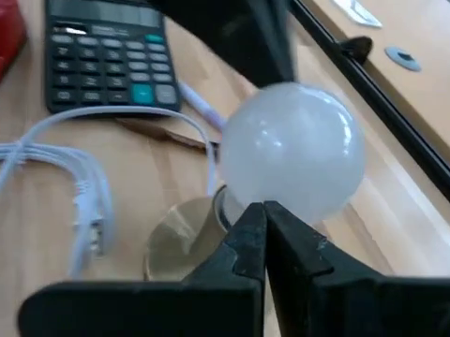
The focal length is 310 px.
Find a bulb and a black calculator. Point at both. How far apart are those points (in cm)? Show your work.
Bulb: at (292, 146), depth ≈ 12.3 cm
Black calculator: at (109, 64), depth ≈ 28.7 cm
Gap in the image plane ≈ 16.9 cm
Depth gap = 28.7 - 12.3 = 16.4 cm
Total distance = √(gap in the image plane² + depth gap²) = √(16.9² + 16.4²) = 23.5 cm
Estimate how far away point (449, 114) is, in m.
0.483
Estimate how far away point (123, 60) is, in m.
0.295
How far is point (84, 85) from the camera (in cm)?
26.8
